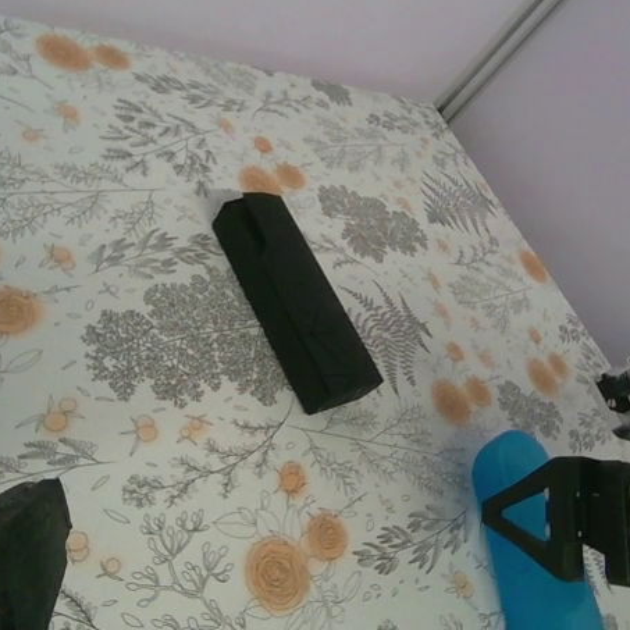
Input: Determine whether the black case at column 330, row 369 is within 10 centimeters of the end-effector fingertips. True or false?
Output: False.
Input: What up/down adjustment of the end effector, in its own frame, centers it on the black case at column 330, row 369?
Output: 13.6 centimeters down.
